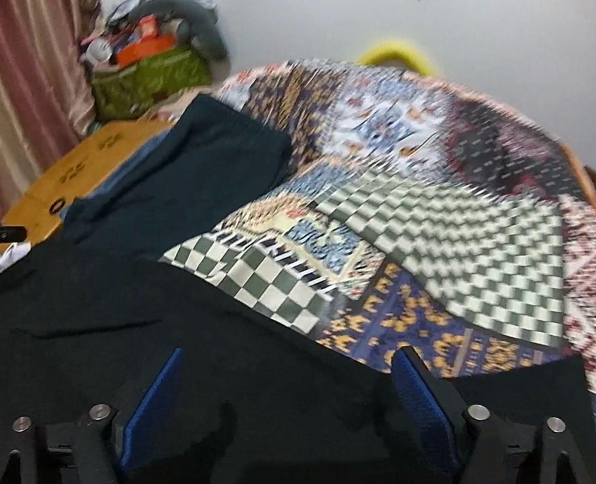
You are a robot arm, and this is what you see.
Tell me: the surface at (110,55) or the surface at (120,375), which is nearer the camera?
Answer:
the surface at (120,375)
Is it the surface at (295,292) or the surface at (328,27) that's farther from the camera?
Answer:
the surface at (328,27)
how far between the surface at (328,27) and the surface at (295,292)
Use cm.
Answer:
131.7 cm
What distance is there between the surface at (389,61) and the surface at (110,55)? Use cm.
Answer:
141.0 cm
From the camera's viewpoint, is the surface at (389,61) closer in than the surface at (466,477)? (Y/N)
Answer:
N
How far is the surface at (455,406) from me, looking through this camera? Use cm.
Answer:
6.9 cm
